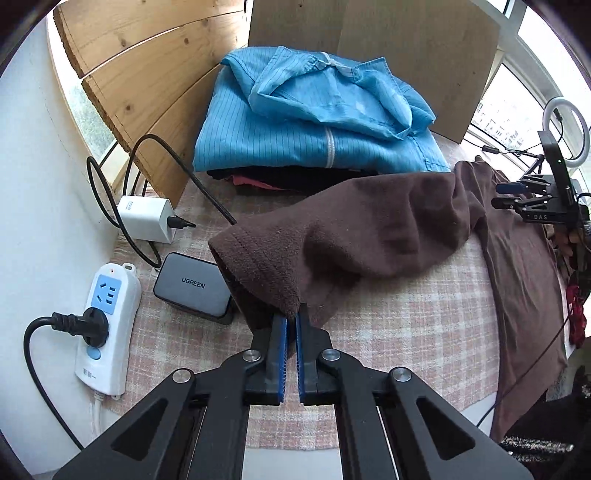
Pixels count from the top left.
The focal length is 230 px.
The spot at pixel (383, 382) — depth?
6.6 cm

Could you check if the spot at pixel (301, 302) is closer to the camera than 6.9 cm? (Y/N)
N

If I drew a straight line from the spot at pixel (269, 198) to the spot at pixel (357, 141), how long would it be?
11.3 cm

what is distance between the spot at pixel (206, 250) and the spot at pixel (366, 349)
18.0 cm

